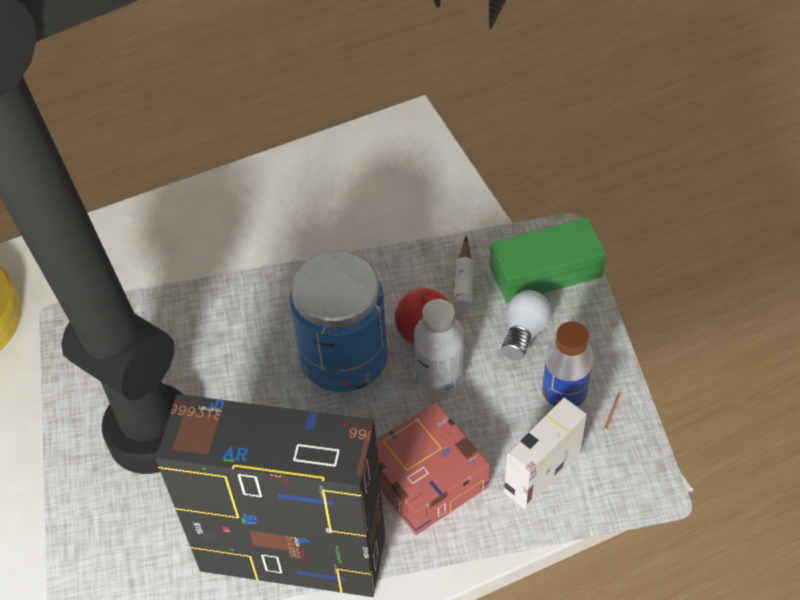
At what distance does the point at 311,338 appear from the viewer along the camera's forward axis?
115.7cm

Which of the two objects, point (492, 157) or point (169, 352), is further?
point (492, 157)

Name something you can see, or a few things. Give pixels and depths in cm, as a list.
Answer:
- box (544, 453): 109.3 cm

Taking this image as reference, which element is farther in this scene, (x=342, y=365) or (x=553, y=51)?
(x=553, y=51)

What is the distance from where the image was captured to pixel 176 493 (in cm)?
99.1

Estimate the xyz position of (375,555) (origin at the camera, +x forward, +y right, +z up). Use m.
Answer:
(1.074, -0.022, -0.225)

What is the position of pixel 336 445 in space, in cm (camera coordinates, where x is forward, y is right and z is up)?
(94.9, -4.9, -11.3)

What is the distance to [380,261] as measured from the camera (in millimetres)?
1326

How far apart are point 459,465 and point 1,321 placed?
0.500m

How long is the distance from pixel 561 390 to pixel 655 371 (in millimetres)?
827

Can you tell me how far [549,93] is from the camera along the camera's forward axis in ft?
7.651

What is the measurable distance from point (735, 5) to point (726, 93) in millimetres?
256

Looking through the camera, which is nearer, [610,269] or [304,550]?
[304,550]

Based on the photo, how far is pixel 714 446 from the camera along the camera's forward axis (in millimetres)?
1868

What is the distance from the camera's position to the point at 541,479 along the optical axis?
112.6 centimetres

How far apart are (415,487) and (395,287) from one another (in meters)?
0.268

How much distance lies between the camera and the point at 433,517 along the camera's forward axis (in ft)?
3.700

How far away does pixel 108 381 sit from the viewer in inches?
41.45
